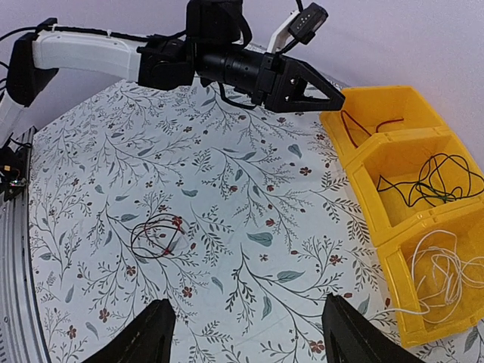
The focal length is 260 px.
How far off are the gripper fingertips from the yellow plastic bin @ [372, 106]? Answer in centimetres. Answer in JSON.
Answer: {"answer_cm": 40.6}
What direction, left or right, puts the gripper in line with the yellow three-compartment bin @ [395, 151]? Answer in JSON.
Answer: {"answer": "right"}
